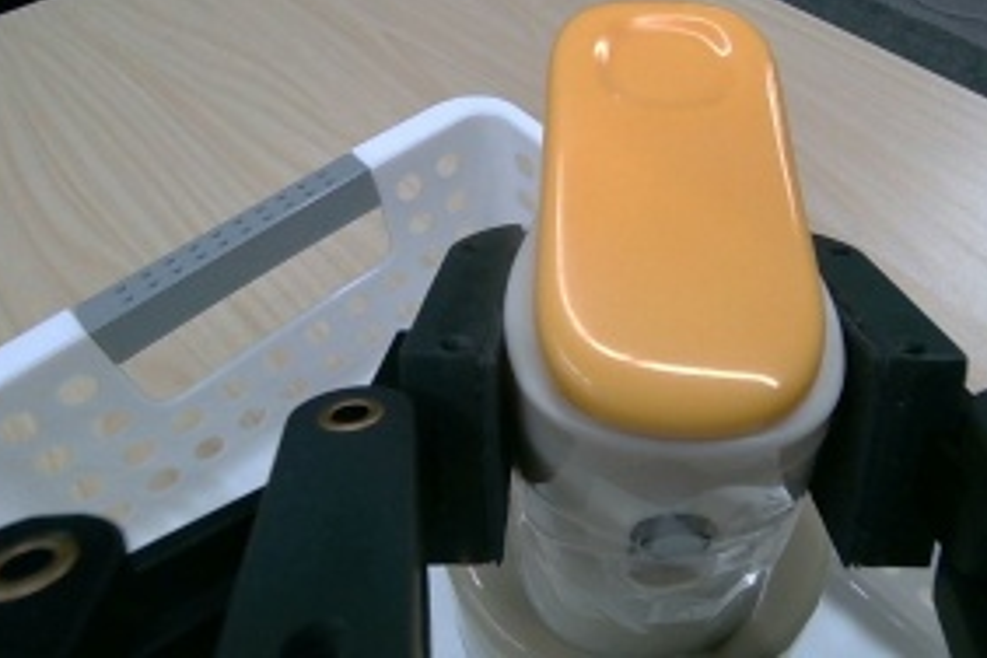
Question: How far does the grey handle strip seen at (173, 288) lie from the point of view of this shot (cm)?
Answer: 19 cm

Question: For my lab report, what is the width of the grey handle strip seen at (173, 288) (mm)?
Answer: 16 mm

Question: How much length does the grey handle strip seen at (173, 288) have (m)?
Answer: 0.08 m

